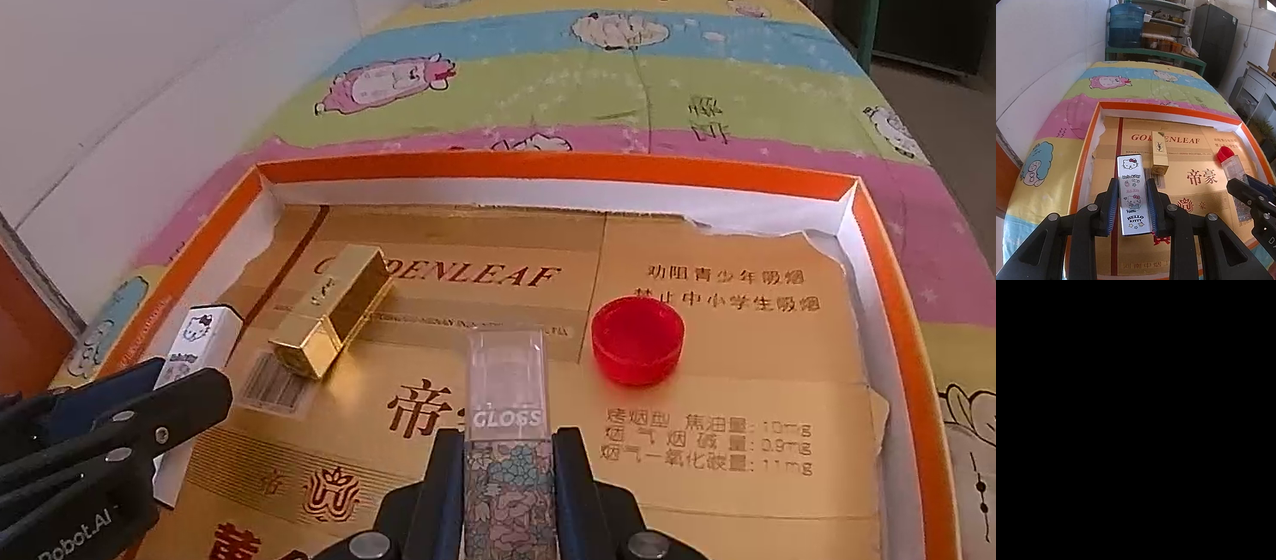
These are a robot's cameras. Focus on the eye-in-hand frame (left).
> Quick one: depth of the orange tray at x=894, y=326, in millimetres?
about 144 mm
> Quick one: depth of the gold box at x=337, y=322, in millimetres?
about 192 mm
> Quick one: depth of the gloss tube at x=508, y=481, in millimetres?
about 112 mm
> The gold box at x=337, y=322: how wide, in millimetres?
about 25 mm
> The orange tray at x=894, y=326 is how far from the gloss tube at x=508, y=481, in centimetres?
about 13.8 cm
